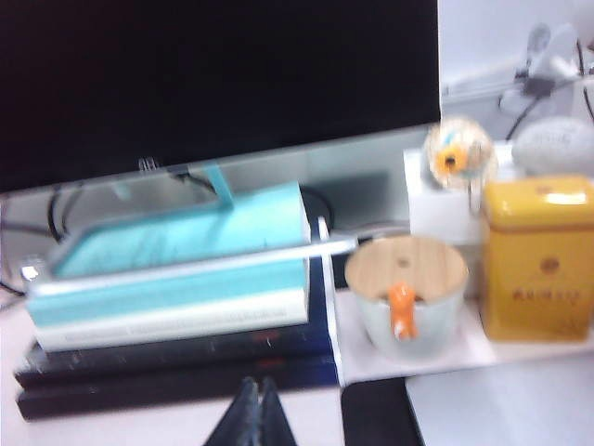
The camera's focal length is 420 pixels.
How much lateral travel brings the tool tip in line with the yellow rectangular tin near column 540, row 257? -> Right 19.3 centimetres.
What is the projected distance from the fingertips to the yellow rectangular tin near column 540, row 257 along the approach direction? -> ~21.4 centimetres.
